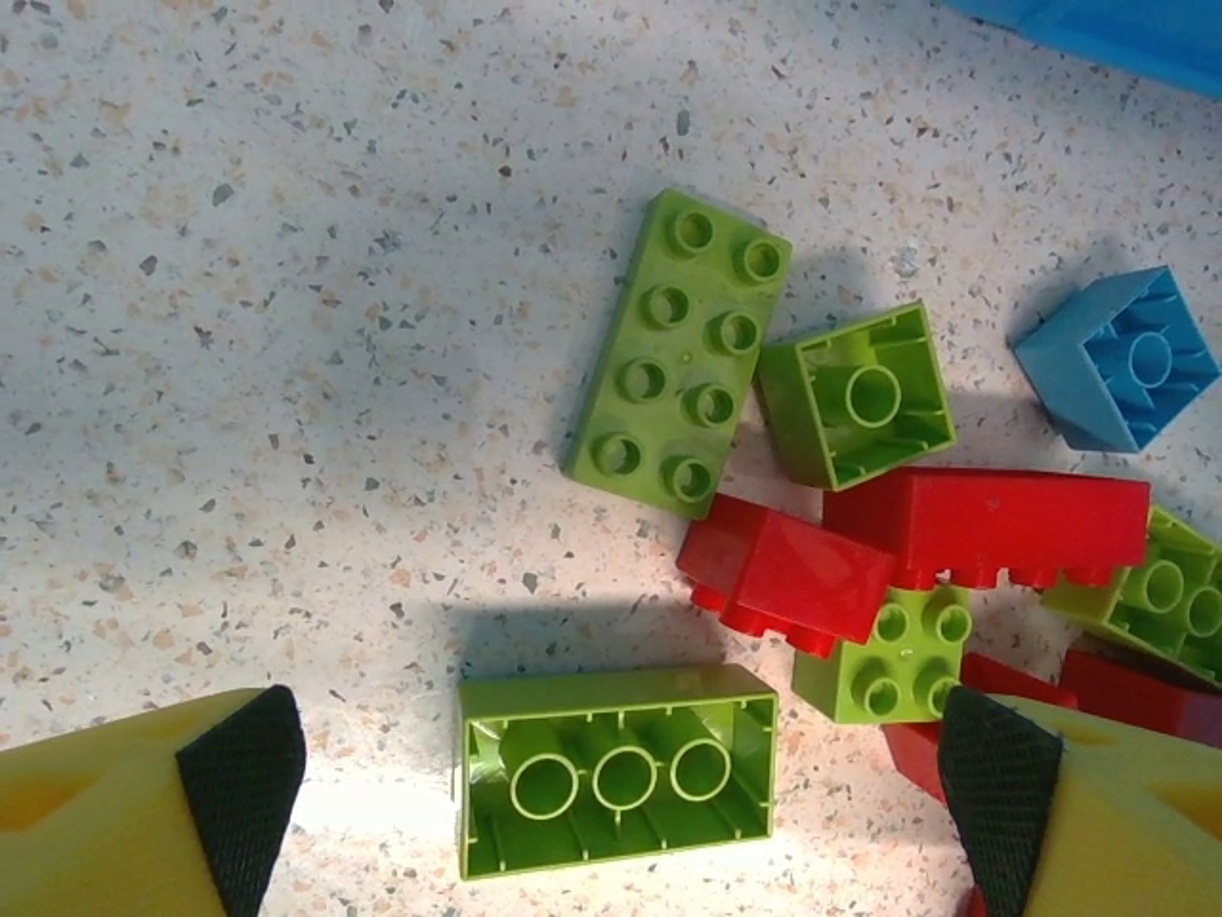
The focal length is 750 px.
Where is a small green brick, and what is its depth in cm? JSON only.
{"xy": [1159, 606], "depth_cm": 18.0}
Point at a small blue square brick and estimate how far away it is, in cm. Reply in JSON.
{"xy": [1121, 358], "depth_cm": 17.1}
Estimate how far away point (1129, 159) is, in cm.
19.5
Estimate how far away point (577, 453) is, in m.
0.152
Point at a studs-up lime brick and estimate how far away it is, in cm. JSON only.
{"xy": [673, 377], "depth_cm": 15.5}
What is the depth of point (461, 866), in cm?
13.5
